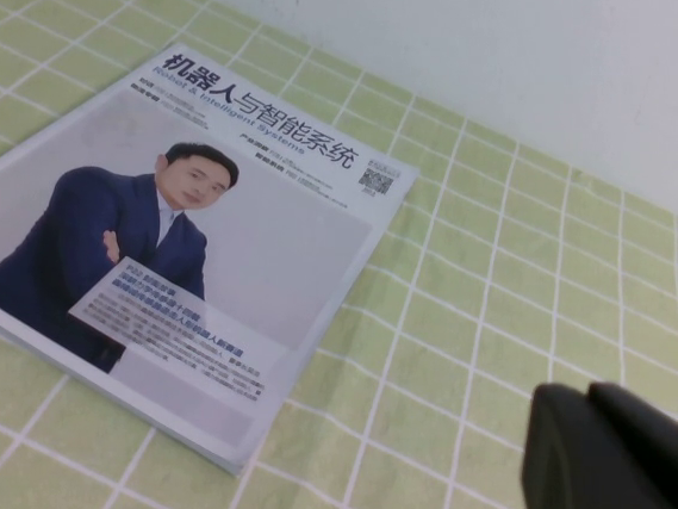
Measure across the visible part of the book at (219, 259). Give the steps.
Physical size: about 21.6 cm
Edge pixels: (22, 143), (329, 324)
Size in the image = sqrt((329 - 22)^2 + (324 - 143)^2) = 356 px
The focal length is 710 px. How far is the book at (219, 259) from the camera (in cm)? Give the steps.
Depth = focal length * physical size / size in the image = 710 * 21.6 / 356 = 43.1 cm
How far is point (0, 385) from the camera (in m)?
0.329
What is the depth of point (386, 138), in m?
0.568
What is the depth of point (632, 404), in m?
0.094
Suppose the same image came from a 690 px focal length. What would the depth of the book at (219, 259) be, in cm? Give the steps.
Depth = focal length * physical size / size in the image = 690 * 21.6 / 356 = 41.9 cm
